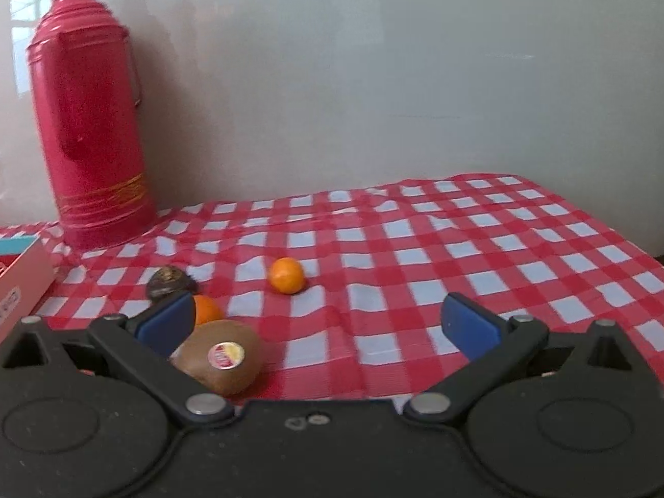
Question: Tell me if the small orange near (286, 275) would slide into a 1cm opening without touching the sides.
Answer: Nope

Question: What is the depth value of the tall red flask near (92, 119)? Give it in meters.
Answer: 0.388m

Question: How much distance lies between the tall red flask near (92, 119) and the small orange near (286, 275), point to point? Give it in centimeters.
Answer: 30.0cm

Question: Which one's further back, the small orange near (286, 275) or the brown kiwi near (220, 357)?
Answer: The small orange

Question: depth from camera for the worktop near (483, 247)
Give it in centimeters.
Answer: 36.6cm

